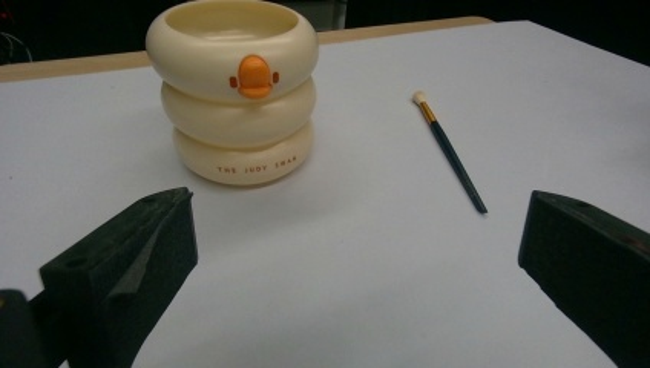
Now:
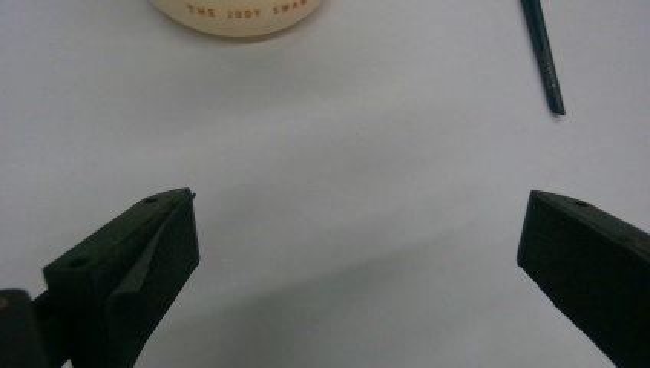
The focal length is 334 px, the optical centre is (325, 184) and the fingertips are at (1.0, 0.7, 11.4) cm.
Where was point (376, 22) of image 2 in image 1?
[345, 167]
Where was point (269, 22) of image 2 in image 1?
[272, 173]
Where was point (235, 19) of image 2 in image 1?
[249, 173]
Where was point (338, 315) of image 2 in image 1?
out of view
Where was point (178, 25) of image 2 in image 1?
[204, 179]
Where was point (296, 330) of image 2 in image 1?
out of view
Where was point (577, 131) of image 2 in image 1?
[499, 222]
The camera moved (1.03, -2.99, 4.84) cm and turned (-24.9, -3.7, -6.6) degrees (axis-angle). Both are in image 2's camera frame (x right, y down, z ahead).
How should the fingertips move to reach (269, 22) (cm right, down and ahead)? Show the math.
In image 1: (272, 173)
Lens distortion: small
Without the rotation = (272, 173) rotated by (24.9, 3.7, 6.6) degrees = (300, 11)
Parallax in x = 300 - 269 = 31 px
Pixels from centre = 300 - 325 = -25 px
Depth = (focal length * move right - pixels from centre * move ahead) / parallax = (334 * 1.03 - (-25) * 4.84) / 31 = (344.02 - (-121)) / 31 = 465.02 / 31 = 15.0 cm
Right of the camera = (x - centre x) * depth / focal length = (269 - 325) * 15.0 / 334 = -2.5 cm
Down from the camera = (y - centre y) * depth / focal length = (22 - 184) * 15.0 / 334 = -7.3 cm
From the fingertips = (right, down, depth) - fingertips = (-2.5, -7.3, 15.0) - (1.0, 0.7, 11.4) = (-3.5, -8.0, 3.6) cm
Between the fingers? no
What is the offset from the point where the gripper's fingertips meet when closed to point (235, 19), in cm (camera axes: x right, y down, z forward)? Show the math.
In image 1: (249, 173)
Lens distortion: small
Without the rotation = (249, 173) rotated by (24.9, 3.7, 6.6) degrees = (275, 8)
Parallax in x = 275 - 235 = 40 px
Pixels from centre = 275 - 325 = -50 px
Depth = (focal length * move right - pixels from centre * move ahead) / parallax = (334 * 1.03 - (-50) * 4.84) / 40 = (344.02 - (-242)) / 40 = 586.02 / 40 = 14.7 cm
Right of the camera = (x - centre x) * depth / focal length = (235 - 325) * 14.7 / 334 = -4.0 cm
Down from the camera = (y - centre y) * depth / focal length = (19 - 184) * 14.7 / 334 = -7.3 cm
From the fingertips = (right, down, depth) - fingertips = (-4.0, -7.3, 14.7) - (1.0, 0.7, 11.4) = (-5.0, -8.0, 3.3) cm
Between the fingers? no
